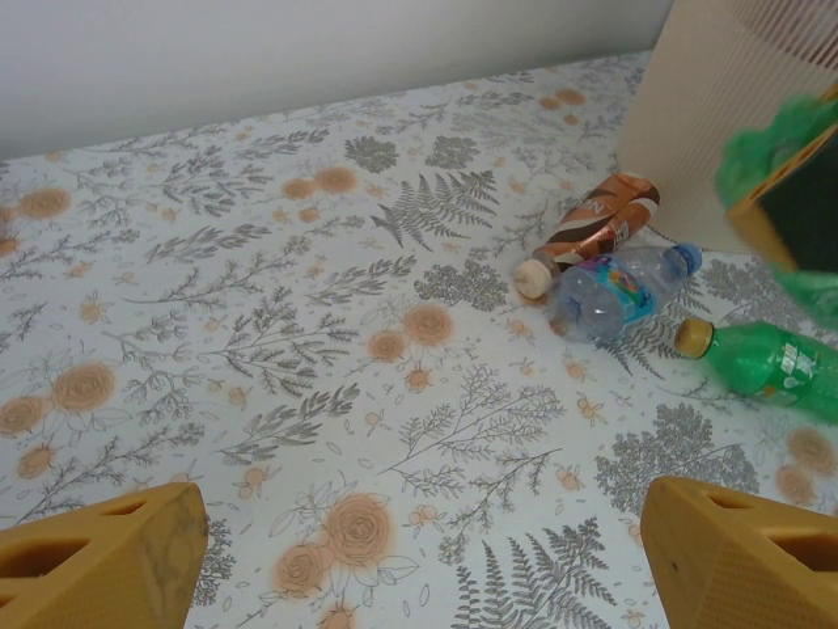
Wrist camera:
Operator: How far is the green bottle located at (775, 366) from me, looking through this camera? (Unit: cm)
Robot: I'd say 39.3 centimetres.
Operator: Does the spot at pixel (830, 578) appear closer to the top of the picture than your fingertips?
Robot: No.
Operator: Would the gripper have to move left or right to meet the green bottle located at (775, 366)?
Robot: The green bottle located at (775, 366)? right.
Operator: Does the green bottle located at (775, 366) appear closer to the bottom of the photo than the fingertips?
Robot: No.
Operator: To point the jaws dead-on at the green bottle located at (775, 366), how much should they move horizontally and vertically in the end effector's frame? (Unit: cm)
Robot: The gripper should go 27.4 centimetres right and 13.2 centimetres down.
